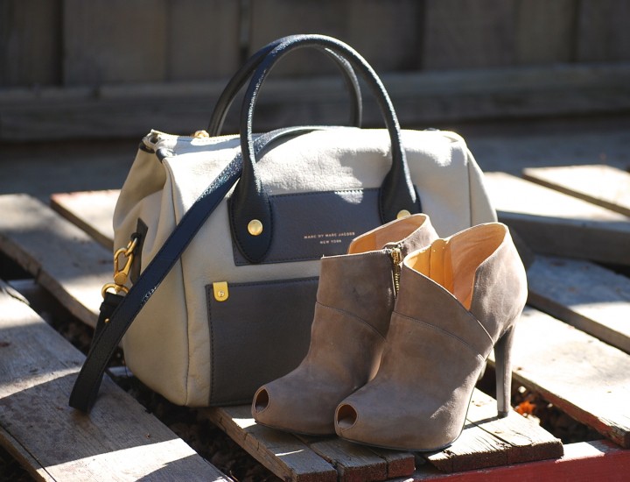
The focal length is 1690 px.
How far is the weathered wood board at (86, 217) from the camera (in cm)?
220.8
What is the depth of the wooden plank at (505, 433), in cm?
150.1
